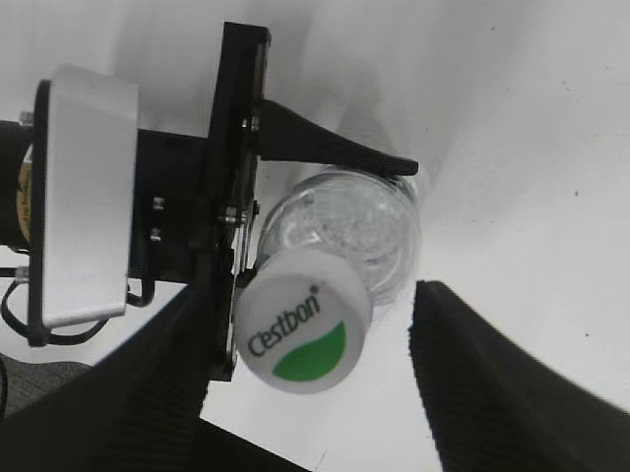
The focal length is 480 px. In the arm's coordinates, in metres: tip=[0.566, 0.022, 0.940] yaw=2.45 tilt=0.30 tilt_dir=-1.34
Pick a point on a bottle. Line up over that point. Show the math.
Bottle: at (340, 241)
Spot straight below the gripper: (312, 318)
Offset right in the picture ≈ -0.002 m
Offset up in the picture ≈ 0.005 m
Picture right, in the arm's axes = (cos(yaw), sin(yaw)) = (cos(2.45), sin(2.45)) = (-0.770, 0.638)
Picture up, in the arm's axes = (-sin(yaw), cos(yaw)) = (-0.638, -0.770)
Move = offset right × picture right + offset up × picture up = -0.002 × (-0.770, 0.638) + 0.005 × (-0.638, -0.770) = (-0.002, -0.005) m
New position = tip + move = (0.566, 0.022) + (-0.002, -0.005) = (0.564, 0.017) m
Distance to move = √((-0.002)² + (-0.005)²) = 0.005 m
Already lined up (within 0.02 m)? 0.005 < 0.02, so yes
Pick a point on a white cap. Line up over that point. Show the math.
White cap: at (302, 314)
Spot straight below the gripper: (312, 318)
Offset right in the picture ≈ 0.000 m
Offset up in the picture ≈ 0.005 m
Picture right, in the arm's axes = (cos(yaw), sin(yaw)) = (cos(2.45), sin(2.45)) = (-0.770, 0.638)
Picture up, in the arm's axes = (-sin(yaw), cos(yaw)) = (-0.638, -0.770)
Move = offset right × picture right + offset up × picture up = 0.000 × (-0.770, 0.638) + 0.005 × (-0.638, -0.770) = (-0.003, -0.004) m
New position = tip + move = (0.566, 0.022) + (-0.003, -0.004) = (0.563, 0.018) m
Distance to move = √((-0.003)² + (-0.004)²) = 0.005 m
Already lined up (within 0.02 m)? 0.005 < 0.02, so yes
